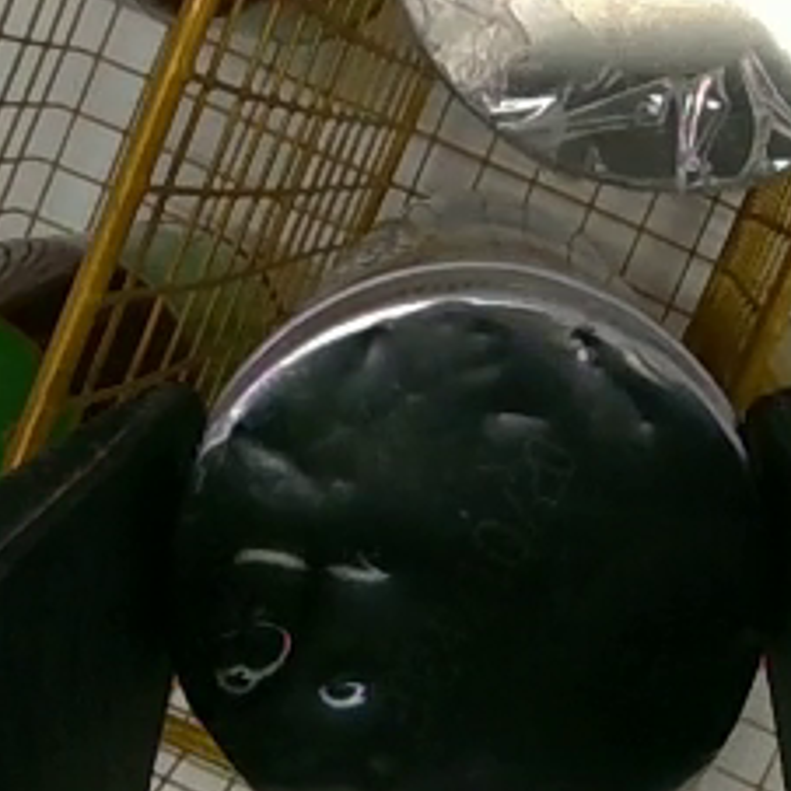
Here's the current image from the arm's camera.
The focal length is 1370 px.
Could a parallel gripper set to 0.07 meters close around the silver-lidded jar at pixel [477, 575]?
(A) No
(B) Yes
B
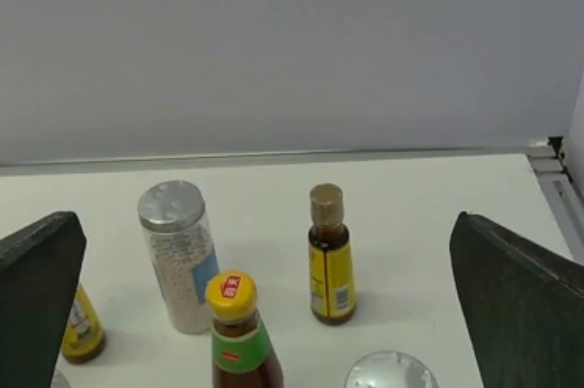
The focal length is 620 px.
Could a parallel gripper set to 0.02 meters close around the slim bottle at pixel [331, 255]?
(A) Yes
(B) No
B
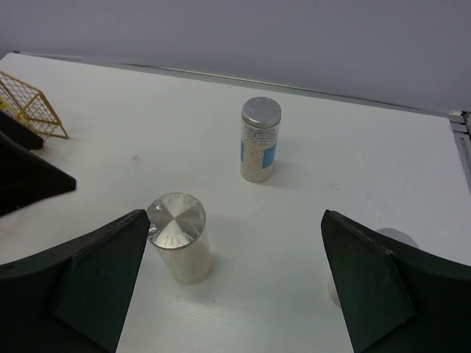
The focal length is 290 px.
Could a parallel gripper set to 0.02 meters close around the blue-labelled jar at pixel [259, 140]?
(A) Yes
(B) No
B
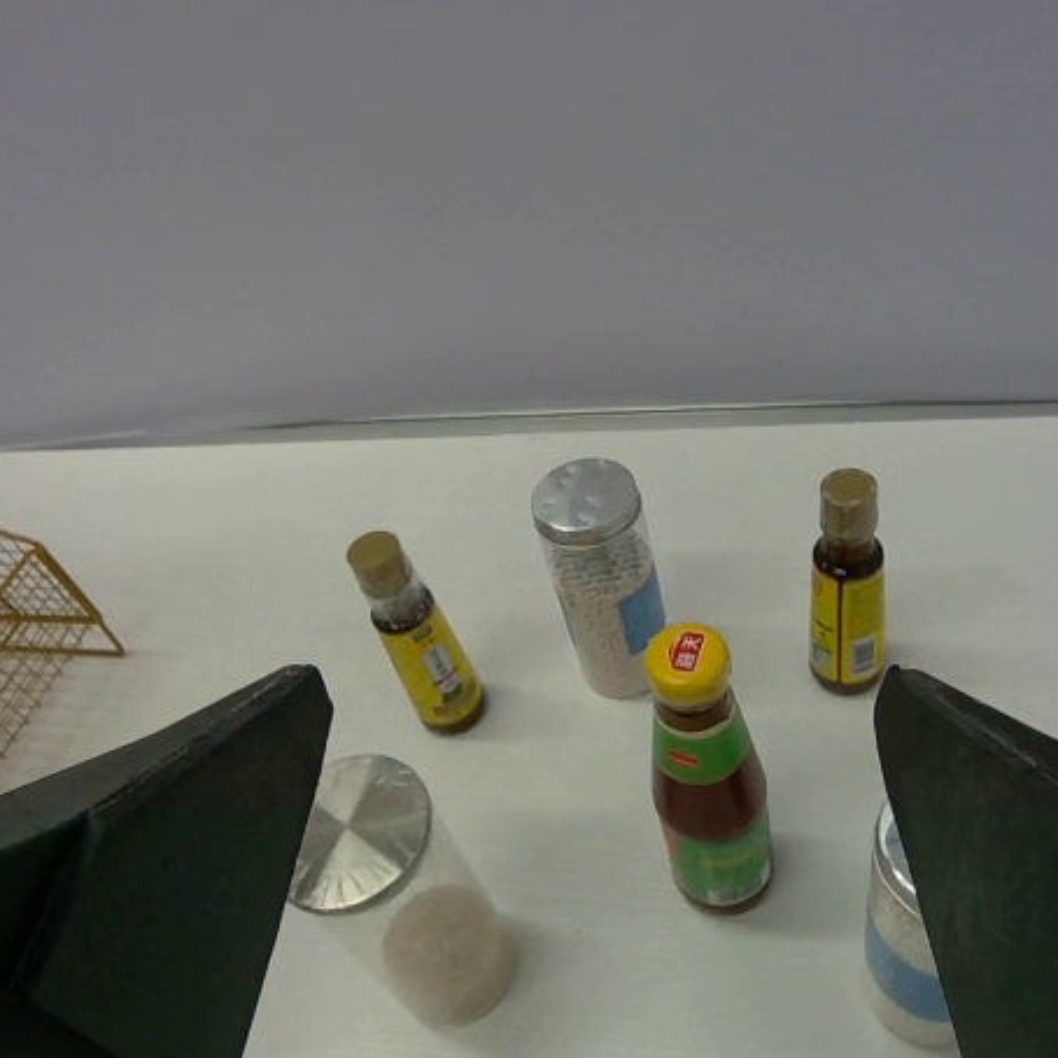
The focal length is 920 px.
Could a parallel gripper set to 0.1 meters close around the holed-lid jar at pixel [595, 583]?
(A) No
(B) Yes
B
